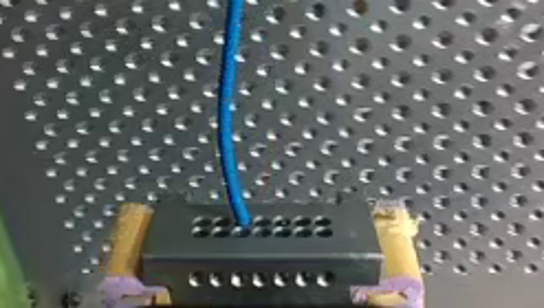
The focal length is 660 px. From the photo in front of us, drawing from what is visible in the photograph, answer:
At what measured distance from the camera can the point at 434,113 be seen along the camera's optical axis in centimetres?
35.1

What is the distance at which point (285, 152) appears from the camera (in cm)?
37.4

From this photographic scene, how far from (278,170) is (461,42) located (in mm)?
122

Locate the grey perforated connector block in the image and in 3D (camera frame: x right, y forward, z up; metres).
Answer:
(260,251), at (-0.002, 0.109, -0.016)

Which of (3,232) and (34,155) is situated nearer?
(34,155)

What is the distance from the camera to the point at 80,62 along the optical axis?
0.359 m

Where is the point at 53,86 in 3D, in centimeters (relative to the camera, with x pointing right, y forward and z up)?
(-12.3, 37.1, 3.8)

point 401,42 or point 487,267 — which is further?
point 487,267

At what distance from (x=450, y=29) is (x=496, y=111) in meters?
0.052

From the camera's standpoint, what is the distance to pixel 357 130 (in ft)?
1.182

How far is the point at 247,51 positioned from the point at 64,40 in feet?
0.325

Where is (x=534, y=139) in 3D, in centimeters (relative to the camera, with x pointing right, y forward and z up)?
(13.7, 35.0, 0.8)

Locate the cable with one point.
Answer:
[230,71]

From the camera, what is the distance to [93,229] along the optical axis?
0.425m

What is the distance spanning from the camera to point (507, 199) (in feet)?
1.220

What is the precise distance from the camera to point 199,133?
0.374 m

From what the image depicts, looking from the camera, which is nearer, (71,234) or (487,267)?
(487,267)

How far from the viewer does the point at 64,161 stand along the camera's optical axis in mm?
400

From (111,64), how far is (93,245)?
13.4cm
